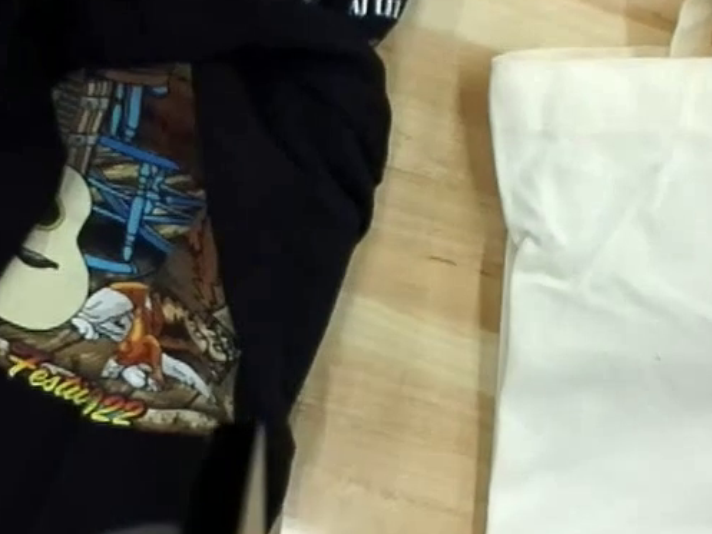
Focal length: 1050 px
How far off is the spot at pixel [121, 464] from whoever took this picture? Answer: Somewhere near 41.9 cm.
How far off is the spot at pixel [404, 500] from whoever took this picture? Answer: Somewhere near 44.4 cm.
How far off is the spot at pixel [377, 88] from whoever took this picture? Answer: Somewhere near 37.3 cm.
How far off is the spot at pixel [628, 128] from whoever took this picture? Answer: Somewhere near 39.2 cm.
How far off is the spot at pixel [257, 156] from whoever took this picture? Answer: Somewhere near 37.1 cm.
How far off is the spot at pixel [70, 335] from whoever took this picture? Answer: Somewhere near 42.2 cm.
